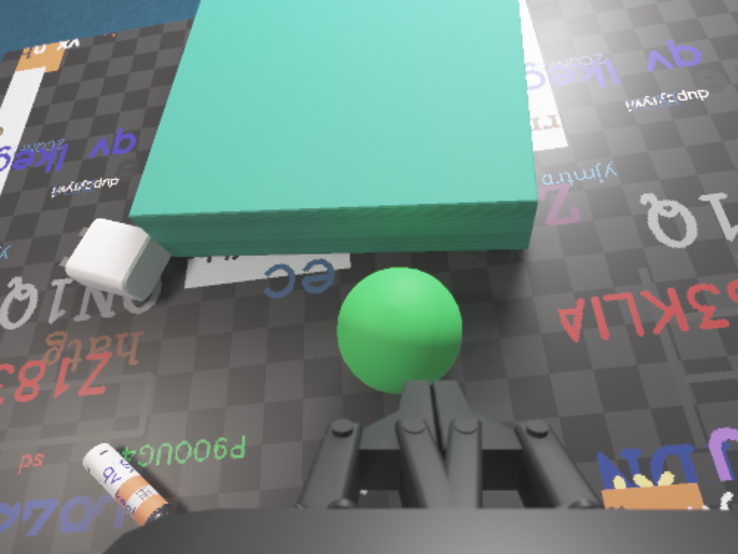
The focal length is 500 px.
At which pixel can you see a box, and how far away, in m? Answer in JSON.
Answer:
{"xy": [349, 105], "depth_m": 0.286}

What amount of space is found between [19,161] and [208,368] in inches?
9.66

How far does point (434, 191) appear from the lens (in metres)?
0.249

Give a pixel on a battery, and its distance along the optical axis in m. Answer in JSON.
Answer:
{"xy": [126, 485], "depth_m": 0.250}

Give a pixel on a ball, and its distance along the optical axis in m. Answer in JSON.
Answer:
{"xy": [399, 330], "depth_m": 0.211}

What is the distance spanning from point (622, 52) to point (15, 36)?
242.5 centimetres

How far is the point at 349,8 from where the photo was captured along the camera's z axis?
1.062ft

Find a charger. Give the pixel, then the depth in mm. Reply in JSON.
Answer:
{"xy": [117, 259], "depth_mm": 297}

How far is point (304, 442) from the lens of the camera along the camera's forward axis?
0.840 ft

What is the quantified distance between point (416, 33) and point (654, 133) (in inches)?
6.27

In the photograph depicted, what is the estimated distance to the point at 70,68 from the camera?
1.405ft

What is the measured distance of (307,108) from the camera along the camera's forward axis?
290 millimetres

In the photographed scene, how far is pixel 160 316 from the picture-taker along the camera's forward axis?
0.305m

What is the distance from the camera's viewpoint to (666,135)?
295mm

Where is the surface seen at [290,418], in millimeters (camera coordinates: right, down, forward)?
(-41, 74, 263)

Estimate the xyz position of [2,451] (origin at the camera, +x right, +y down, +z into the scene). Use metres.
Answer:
(-0.202, 0.096, 0.285)

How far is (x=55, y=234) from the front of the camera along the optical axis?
1.145 feet
